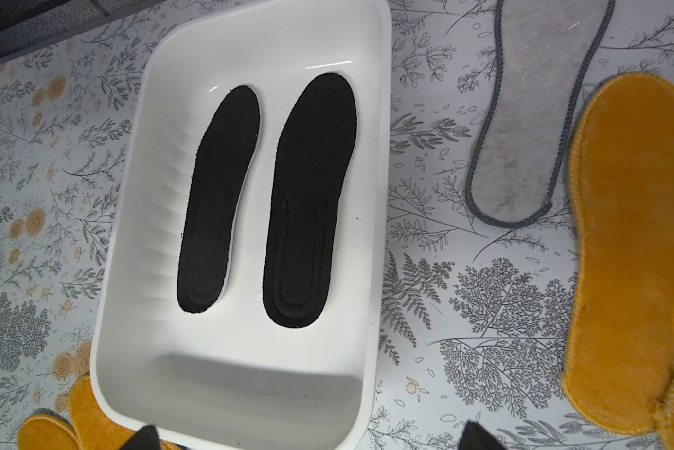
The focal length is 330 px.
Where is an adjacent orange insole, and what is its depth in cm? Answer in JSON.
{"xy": [637, 140], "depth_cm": 23.4}
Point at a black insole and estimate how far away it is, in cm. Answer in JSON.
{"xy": [229, 140], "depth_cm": 35.1}
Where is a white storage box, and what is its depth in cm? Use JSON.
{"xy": [245, 388], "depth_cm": 30.5}
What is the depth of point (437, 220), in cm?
27.8
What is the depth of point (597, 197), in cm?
23.5
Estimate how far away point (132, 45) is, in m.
0.465
